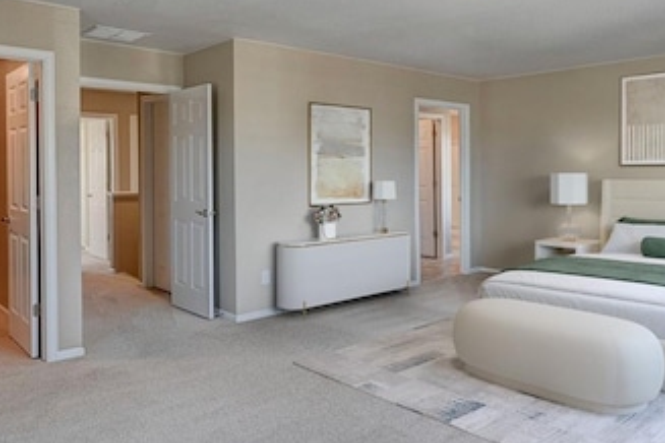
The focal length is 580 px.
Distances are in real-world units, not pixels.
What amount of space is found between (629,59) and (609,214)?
1618mm

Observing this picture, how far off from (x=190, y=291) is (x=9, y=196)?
1.63m

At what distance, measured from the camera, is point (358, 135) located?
603 cm

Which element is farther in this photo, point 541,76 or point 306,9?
point 541,76

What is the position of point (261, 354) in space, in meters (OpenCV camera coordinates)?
(-0.45, 0.94, 4.46)

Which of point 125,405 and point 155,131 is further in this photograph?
point 155,131

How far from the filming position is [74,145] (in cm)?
460

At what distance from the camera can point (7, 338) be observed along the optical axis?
533 centimetres

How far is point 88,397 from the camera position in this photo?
12.7ft

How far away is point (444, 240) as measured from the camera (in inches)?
355

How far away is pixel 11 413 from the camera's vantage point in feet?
12.1

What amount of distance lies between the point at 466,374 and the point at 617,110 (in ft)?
11.7

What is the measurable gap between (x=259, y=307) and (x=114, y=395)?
1.83 meters

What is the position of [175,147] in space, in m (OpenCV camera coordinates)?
(-1.43, -0.74, 6.02)

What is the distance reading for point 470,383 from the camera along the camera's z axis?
355cm

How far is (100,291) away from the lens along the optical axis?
7.13 meters

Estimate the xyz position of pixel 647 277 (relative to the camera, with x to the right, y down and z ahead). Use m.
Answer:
(2.15, 0.39, 3.65)

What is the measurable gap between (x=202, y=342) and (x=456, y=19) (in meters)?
3.16

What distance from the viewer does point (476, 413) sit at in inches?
123

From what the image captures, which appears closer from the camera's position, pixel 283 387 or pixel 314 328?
pixel 283 387

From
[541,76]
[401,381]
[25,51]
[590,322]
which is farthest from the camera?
[541,76]

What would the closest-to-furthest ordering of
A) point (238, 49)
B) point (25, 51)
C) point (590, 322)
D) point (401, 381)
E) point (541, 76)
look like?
point (590, 322)
point (401, 381)
point (25, 51)
point (238, 49)
point (541, 76)

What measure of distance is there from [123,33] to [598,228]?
4902 mm
